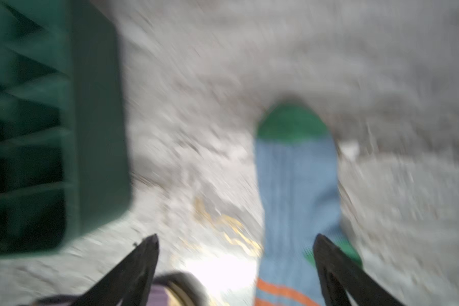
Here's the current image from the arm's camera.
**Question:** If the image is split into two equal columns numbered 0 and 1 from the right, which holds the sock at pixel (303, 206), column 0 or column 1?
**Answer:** column 0

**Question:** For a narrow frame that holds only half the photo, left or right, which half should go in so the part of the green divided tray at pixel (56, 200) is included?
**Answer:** left

